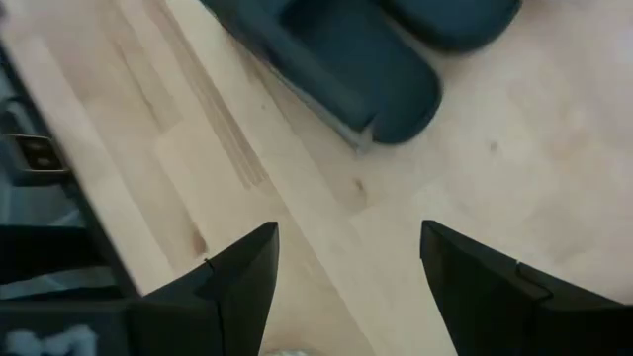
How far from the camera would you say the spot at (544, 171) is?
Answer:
299 mm
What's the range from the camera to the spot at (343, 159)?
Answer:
324 mm
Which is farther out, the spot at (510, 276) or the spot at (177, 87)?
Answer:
the spot at (177, 87)
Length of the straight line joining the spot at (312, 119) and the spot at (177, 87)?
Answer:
153 mm
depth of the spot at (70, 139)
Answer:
364 mm
